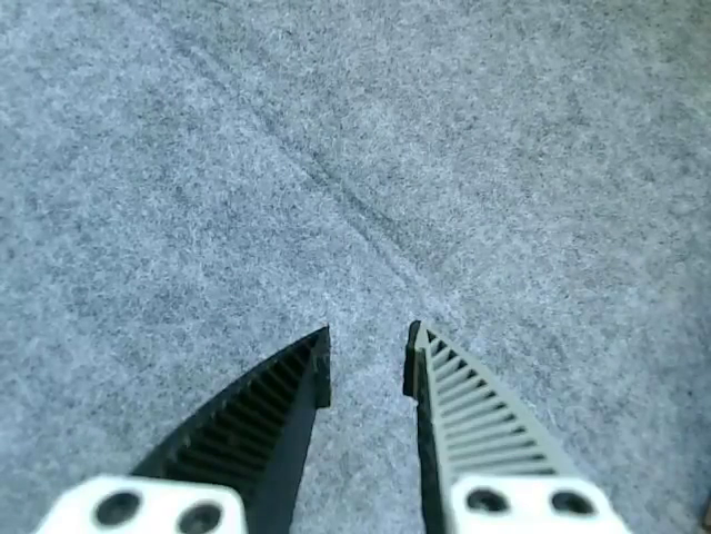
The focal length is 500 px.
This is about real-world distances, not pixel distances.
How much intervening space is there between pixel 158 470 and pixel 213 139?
10.1 cm

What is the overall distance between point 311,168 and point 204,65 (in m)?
0.045

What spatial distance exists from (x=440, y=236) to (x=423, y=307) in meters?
0.023

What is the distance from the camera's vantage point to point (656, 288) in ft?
0.555

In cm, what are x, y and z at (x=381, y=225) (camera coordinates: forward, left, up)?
(15.6, -0.8, 1.3)

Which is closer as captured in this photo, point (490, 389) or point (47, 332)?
point (490, 389)

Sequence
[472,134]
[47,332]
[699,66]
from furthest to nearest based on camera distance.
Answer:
[699,66]
[472,134]
[47,332]

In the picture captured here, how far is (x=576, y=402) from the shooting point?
0.158 m

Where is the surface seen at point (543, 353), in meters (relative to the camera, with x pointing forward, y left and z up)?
(0.158, -0.059, -0.027)

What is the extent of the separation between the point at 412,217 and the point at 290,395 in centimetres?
7.6

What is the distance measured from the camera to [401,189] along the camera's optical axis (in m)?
0.159

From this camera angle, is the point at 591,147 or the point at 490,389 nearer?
the point at 490,389

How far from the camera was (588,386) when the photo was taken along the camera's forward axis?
15.9 cm

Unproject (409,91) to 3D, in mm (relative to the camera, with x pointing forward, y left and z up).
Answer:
(165, -18, 58)

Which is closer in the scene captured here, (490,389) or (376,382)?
(490,389)

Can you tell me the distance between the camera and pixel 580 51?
0.180m

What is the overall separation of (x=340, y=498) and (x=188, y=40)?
0.468ft

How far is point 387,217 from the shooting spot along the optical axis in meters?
0.157

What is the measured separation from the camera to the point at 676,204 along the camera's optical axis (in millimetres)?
177

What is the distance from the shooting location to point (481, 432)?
0.285 feet

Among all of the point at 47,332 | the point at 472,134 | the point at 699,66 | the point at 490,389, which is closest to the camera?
the point at 490,389

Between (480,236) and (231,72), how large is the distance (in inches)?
3.68

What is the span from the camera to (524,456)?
0.264 ft
